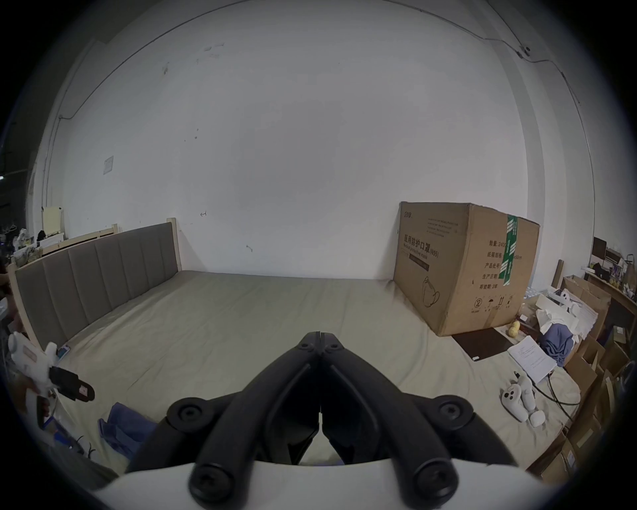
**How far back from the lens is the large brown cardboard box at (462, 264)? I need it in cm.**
Maybe 51cm.

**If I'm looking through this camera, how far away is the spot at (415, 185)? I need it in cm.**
It's 102cm away.

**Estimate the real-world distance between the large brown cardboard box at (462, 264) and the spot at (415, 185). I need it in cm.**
Best guess: 70cm.

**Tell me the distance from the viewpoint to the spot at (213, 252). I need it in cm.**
115cm.

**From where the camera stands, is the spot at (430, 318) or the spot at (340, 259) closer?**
The spot at (430, 318) is closest.

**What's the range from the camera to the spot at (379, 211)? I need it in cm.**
107cm.

